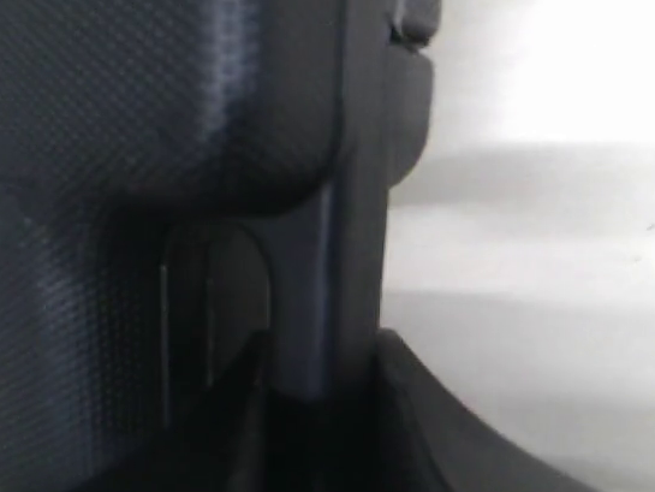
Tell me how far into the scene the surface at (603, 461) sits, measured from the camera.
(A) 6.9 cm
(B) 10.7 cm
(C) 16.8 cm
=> (C)
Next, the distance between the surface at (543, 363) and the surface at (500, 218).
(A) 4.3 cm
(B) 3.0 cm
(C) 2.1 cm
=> (A)
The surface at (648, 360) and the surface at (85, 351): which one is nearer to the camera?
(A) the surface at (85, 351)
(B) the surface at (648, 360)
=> (A)
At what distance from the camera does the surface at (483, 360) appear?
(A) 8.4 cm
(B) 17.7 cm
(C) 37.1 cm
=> (B)
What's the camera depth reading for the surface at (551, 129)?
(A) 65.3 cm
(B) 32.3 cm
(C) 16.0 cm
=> (C)
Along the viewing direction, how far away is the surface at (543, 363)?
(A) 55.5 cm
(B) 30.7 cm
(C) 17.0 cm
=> (C)
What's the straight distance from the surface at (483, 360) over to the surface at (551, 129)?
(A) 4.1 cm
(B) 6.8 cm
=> (B)
